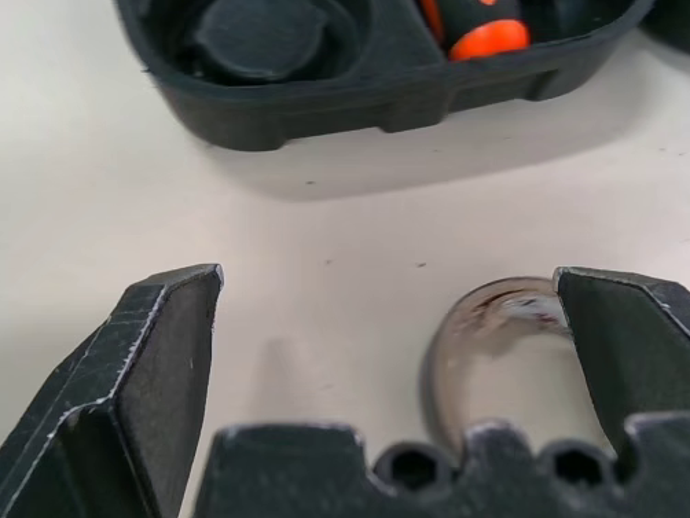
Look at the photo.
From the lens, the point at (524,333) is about 125 mm away.
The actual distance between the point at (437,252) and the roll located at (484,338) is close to 27 mm.
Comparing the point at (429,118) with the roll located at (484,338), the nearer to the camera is the roll located at (484,338).
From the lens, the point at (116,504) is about 63 mm away.
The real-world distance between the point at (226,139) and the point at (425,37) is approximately 57 mm.
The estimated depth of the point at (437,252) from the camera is 140 mm.
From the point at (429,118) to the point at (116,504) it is 116 mm.
